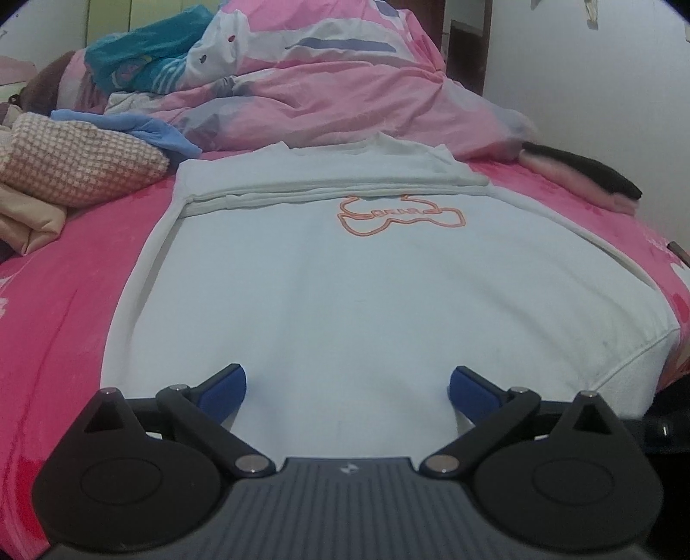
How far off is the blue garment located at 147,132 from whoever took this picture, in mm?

~406 mm.

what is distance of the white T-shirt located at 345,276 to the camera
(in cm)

~22 cm.

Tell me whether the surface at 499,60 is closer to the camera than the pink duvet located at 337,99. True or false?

False.

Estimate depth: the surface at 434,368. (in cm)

~16 cm.

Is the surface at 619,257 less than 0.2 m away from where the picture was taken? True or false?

False.

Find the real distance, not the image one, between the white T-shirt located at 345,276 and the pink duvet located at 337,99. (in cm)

~54 cm.

